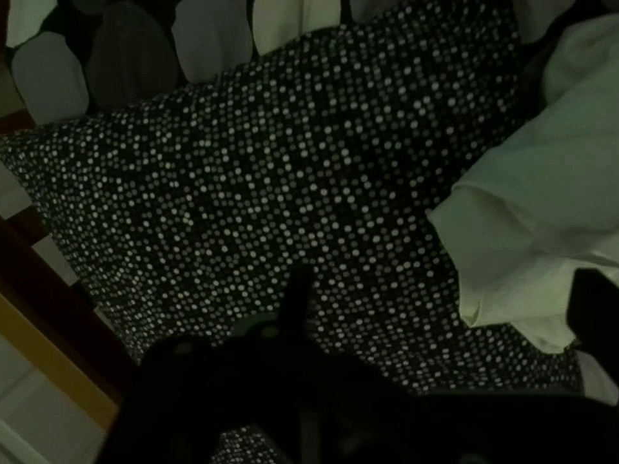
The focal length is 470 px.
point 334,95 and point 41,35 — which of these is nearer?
point 334,95

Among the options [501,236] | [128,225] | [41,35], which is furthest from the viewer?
[41,35]

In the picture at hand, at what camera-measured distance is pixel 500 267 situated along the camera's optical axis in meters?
0.294

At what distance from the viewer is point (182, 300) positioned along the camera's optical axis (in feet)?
1.284

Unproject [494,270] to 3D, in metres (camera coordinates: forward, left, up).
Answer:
(0.296, -0.119, -0.025)

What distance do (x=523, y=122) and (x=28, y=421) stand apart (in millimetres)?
1337

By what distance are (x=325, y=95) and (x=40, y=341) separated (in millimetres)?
428

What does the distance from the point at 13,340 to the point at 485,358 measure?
19.80 inches

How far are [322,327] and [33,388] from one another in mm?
1162

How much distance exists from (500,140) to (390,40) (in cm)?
9.6

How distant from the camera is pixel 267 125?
1.075 feet

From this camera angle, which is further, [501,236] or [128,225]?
[128,225]

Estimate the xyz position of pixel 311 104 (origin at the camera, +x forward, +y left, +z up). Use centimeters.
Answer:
(31.4, -0.2, 8.4)

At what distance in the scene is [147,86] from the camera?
474 millimetres

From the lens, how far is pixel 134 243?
1.270 ft

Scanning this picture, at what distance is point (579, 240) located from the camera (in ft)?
0.896

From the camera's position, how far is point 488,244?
289 millimetres

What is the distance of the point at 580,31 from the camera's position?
0.284 metres

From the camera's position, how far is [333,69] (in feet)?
1.016

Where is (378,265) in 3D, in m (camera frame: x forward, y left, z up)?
(0.331, -0.049, -0.024)

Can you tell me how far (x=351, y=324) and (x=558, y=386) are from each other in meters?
0.185

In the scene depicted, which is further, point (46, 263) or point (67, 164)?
point (46, 263)

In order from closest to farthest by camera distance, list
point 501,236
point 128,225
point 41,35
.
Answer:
point 501,236, point 128,225, point 41,35
